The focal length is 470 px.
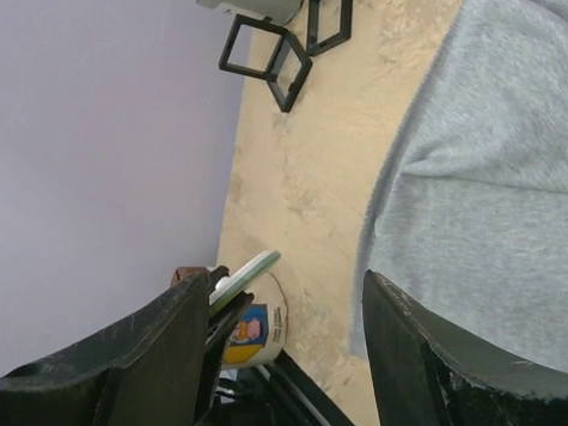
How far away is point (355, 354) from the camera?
42.9cm

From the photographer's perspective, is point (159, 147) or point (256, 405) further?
point (159, 147)

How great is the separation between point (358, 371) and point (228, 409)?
169mm

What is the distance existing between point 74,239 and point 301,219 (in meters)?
0.347

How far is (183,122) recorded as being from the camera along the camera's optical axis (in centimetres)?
69.3

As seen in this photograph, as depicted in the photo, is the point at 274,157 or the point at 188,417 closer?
the point at 188,417

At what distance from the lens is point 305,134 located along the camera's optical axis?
535 millimetres

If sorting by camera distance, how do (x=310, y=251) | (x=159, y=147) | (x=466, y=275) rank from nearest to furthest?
(x=466, y=275)
(x=310, y=251)
(x=159, y=147)

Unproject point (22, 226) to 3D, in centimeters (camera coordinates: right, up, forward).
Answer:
(-35.4, -1.9, 63.4)

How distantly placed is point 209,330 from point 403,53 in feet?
1.048

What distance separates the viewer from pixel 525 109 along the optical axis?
0.288 metres

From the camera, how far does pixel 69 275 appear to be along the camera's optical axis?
67.8 centimetres

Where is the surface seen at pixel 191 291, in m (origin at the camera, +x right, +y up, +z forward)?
(-0.024, -0.021, 0.124)

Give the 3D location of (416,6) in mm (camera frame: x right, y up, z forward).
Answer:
(111, 172, 393)

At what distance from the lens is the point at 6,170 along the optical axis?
0.610 m

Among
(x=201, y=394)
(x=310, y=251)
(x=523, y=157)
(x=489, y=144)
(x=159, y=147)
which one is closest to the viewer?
(x=201, y=394)

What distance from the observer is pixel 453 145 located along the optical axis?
1.104 feet

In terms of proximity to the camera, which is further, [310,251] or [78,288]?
[78,288]

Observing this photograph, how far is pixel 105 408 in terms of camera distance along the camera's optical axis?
0.066 meters

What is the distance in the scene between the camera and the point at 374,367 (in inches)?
4.87

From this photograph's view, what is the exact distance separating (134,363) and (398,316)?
5.6 centimetres

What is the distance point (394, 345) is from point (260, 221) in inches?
20.56

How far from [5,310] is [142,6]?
458 millimetres
